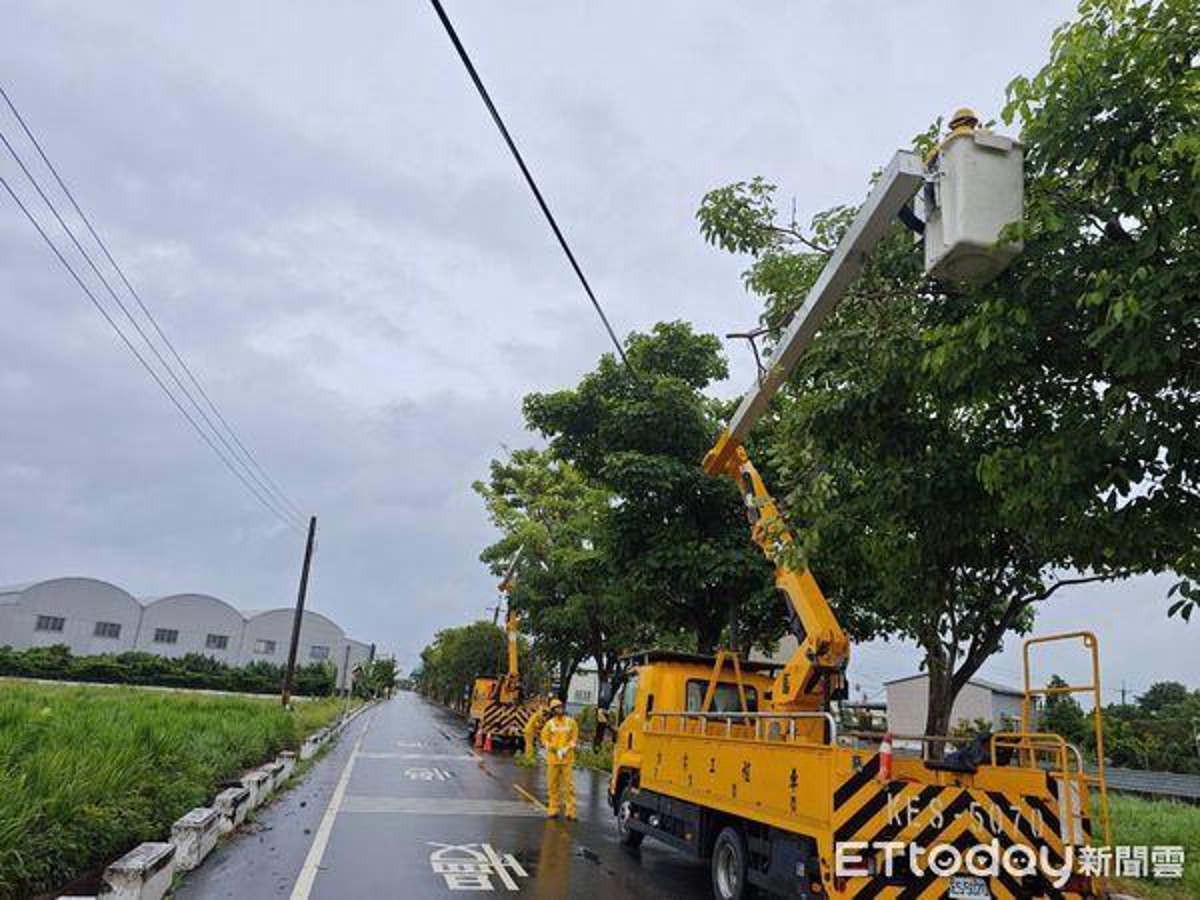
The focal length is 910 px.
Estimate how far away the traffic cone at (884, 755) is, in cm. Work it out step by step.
Edges: (886, 734), (885, 782)
Real span ≈ 33.6 cm
Span in the image = sqrt((886 - 885)^2 + (782 - 734)^2) = 48 px
Depth = focal length * real span / span in the image = 910 * 33.6 / 48 = 637.0 cm
